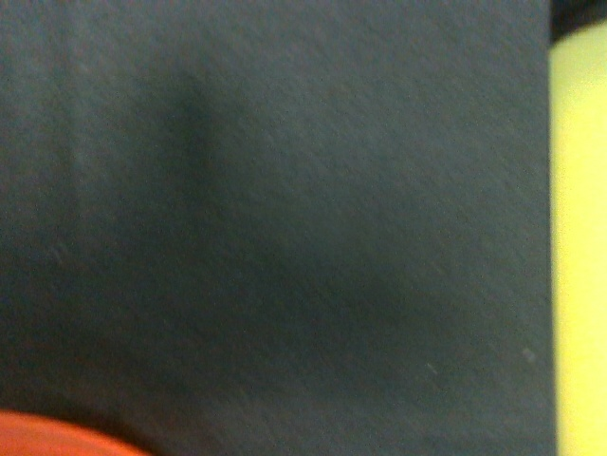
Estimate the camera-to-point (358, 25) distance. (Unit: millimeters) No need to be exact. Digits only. 165
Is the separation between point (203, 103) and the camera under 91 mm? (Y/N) N
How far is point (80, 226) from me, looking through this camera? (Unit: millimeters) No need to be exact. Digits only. 167
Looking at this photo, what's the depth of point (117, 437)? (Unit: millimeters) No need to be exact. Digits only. 167
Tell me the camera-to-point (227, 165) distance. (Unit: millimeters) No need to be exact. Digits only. 166
